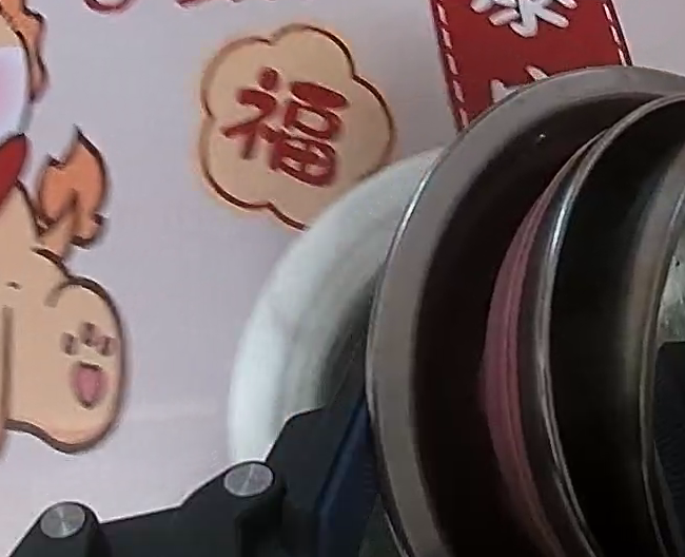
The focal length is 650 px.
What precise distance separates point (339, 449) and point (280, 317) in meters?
0.133

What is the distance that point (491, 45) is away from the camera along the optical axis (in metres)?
0.275

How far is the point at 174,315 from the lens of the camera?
244 mm

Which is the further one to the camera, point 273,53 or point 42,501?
point 273,53

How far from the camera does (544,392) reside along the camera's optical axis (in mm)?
96

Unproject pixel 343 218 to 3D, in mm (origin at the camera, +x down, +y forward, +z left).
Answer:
(-21, 236, 0)

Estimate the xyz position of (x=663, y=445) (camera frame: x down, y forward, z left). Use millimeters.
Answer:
(28, 91, -49)

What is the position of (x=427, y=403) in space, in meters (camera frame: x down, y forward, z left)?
(0.022, 0.111, -0.014)

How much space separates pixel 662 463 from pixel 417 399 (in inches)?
1.67

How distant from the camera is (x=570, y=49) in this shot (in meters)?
0.278

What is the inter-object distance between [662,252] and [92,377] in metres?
0.211

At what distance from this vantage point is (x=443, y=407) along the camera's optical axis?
0.366ft

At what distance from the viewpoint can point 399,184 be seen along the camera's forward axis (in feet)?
0.788

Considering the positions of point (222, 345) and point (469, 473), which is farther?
point (222, 345)

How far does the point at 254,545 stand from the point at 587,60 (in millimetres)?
272

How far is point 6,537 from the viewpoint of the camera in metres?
0.223

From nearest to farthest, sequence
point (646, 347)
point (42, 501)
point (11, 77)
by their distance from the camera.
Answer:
1. point (646, 347)
2. point (42, 501)
3. point (11, 77)

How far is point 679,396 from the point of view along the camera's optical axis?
3.62 inches

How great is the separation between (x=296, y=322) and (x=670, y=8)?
0.823 ft

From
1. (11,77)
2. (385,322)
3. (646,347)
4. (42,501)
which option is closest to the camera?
(646,347)

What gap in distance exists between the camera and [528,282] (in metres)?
0.102

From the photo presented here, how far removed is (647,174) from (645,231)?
14 mm
